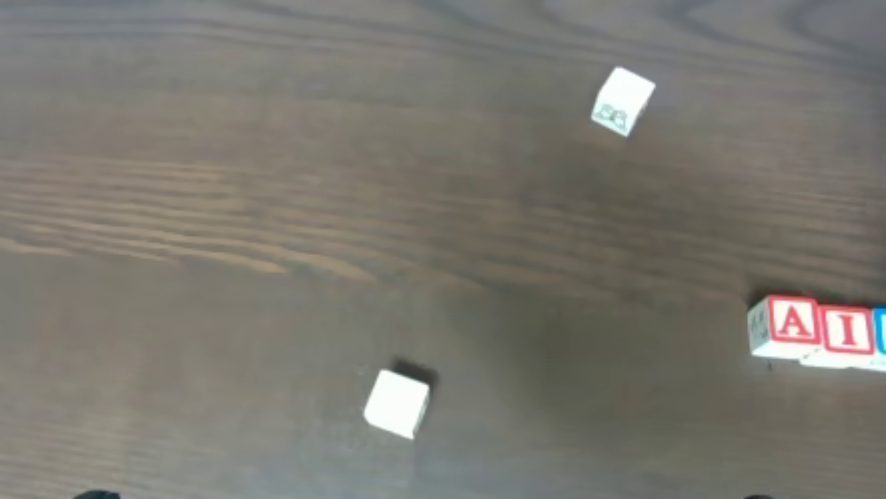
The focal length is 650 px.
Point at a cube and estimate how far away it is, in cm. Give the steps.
Pixel: (784, 333)
Opposite edges: (784, 295), (784, 357)
Size in the image = 357 − 295 = 62 px
Physical size ≈ 3.8 cm
Distance = focal length × physical size ÷ size in the image = 650 × 3.8 ÷ 62 = 39.8 cm
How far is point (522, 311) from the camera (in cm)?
43.0
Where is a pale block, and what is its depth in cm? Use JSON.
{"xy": [628, 89], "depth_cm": 45.1}
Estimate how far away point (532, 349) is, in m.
0.421
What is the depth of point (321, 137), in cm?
48.6
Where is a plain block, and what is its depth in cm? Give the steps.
Pixel: (401, 395)
Opposite edges: (371, 394), (424, 414)
Size in the image = √((424 − 371)² + (414 − 394)²) = 57 px
Physical size ≈ 3.3 cm
Distance = focal length × physical size ÷ size in the image = 650 × 3.3 ÷ 57 = 37.6 cm
